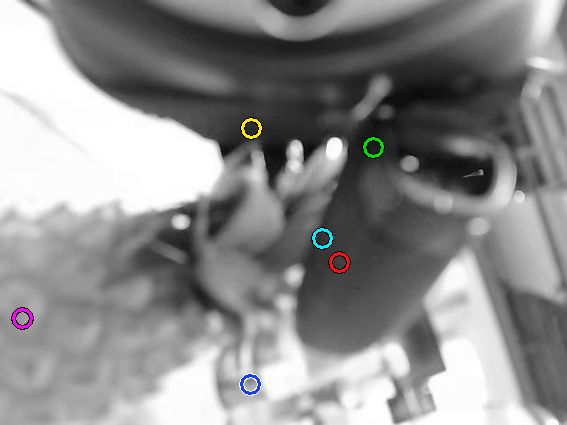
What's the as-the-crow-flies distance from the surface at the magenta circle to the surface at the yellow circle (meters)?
0.096 m
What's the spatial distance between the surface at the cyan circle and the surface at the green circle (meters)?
0.027 m
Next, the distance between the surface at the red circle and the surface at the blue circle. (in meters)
0.250 m
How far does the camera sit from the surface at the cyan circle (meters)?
0.071 m
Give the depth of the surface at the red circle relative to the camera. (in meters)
0.064 m
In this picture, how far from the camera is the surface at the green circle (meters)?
0.054 m
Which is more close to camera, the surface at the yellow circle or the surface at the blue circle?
The surface at the yellow circle
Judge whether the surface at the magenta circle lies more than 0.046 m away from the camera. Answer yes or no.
Yes
